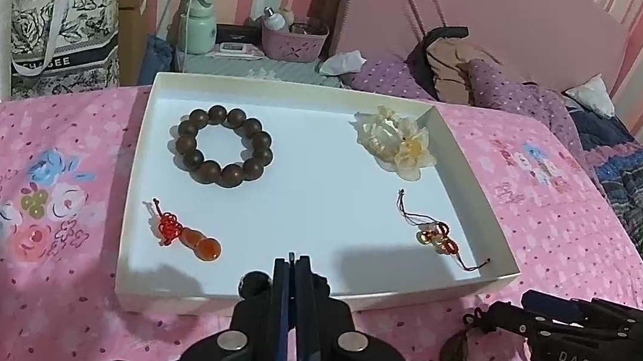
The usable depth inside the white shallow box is 27 mm.
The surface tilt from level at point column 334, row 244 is 1°.
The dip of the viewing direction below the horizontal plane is 46°.
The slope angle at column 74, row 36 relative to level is 72°.
